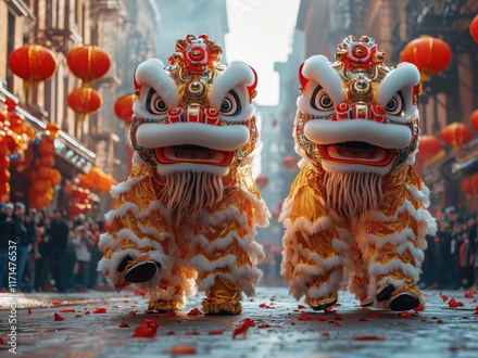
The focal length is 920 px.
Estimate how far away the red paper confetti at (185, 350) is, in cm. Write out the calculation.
Edge pixels: (170, 350), (196, 350)
Physical size ≈ 14.0 cm
Size in pixels = 196 − 170 = 26 px
Depth = focal length × physical size / size in pixels = 920 × 14.0 / 26 = 495.4 cm
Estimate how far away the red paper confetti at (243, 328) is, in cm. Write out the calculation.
Edge pixels: (233, 338), (252, 319)
Physical size ≈ 18.0 cm
Size in pixels = √((252 − 233)² + (338 − 319)²) = 27 px
Depth = focal length × physical size / size in pixels = 920 × 18.0 / 27 = 613.3 cm
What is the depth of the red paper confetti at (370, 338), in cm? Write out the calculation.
Edge pixels: (352, 338), (384, 338)
Physical size ≈ 19.5 cm
Size in pixels = 384 − 352 = 32 px
Depth = focal length × physical size / size in pixels = 920 × 19.5 / 32 = 560.6 cm
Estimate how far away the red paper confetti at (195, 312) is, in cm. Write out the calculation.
Edge pixels: (187, 314), (201, 311)
Physical size ≈ 14.5 cm
Size in pixels = √((201 − 187)² + (314 − 311)²) = 14 px
Depth = focal length × physical size / size in pixels = 920 × 14.5 / 14 = 952.9 cm
